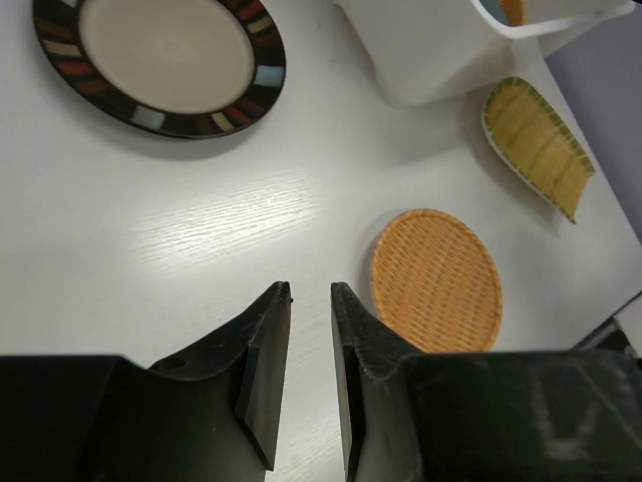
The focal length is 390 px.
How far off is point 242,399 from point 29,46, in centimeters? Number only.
40
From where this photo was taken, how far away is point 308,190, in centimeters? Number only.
41
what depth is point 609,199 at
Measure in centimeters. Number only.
66
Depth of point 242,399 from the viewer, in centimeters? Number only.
7
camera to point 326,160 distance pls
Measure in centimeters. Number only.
43
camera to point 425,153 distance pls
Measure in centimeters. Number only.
50
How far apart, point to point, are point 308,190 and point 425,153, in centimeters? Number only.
18
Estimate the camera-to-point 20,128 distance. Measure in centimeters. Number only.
31
